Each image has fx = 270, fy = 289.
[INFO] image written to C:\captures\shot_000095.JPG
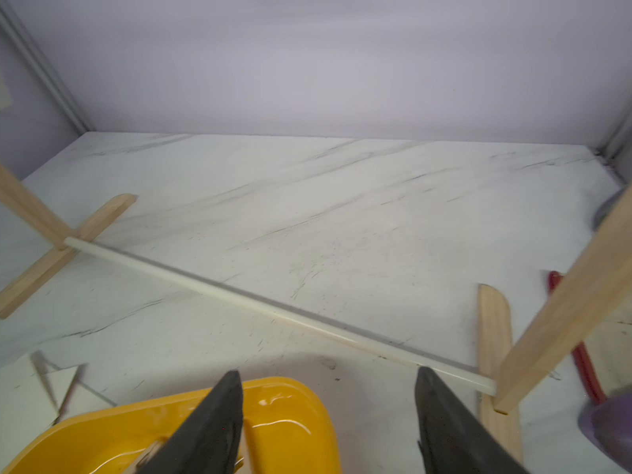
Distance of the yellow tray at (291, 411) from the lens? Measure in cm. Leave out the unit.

24.0

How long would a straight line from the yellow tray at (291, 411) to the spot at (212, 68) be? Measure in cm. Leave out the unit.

58.3

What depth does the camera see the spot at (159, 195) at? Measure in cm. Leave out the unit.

49.6

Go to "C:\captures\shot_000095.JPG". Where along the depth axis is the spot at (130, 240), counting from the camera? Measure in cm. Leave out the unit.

43.1

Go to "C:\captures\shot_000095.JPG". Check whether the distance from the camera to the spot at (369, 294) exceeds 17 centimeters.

yep

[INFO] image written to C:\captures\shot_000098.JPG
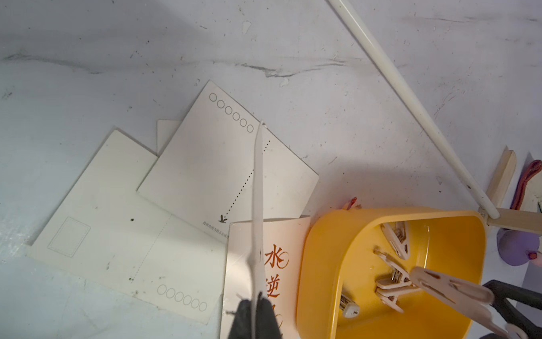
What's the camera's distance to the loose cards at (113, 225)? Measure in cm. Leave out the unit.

19.0

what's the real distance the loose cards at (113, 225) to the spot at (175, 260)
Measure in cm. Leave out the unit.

5.5

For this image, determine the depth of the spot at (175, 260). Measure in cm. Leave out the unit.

21.5

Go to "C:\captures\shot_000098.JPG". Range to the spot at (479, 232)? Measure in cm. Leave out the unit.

33.7

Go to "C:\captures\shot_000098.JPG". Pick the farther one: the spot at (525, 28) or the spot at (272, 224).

spot at (525, 28)

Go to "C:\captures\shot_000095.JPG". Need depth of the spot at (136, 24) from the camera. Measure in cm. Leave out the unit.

51.0

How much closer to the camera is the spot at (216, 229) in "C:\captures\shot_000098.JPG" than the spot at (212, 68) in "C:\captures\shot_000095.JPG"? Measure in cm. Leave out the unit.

31.1

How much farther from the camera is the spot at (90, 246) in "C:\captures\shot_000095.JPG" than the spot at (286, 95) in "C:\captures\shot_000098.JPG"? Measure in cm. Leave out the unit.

15.6

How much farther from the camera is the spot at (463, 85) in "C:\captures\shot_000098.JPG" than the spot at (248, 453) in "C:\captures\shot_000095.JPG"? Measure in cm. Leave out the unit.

15.8

